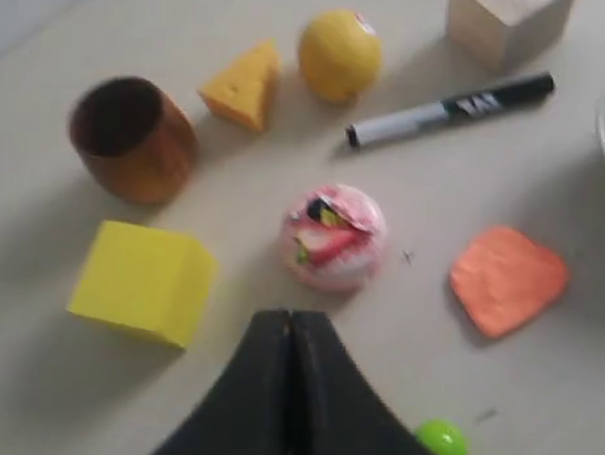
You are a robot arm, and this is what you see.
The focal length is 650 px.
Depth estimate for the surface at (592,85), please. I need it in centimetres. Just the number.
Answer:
45.6
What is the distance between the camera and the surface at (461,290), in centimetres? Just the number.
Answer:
41.1
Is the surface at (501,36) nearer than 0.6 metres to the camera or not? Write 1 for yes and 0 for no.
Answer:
1
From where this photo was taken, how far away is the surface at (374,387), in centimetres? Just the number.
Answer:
40.4
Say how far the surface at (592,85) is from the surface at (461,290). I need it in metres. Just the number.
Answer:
0.179
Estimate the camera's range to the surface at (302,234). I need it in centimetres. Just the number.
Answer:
39.6
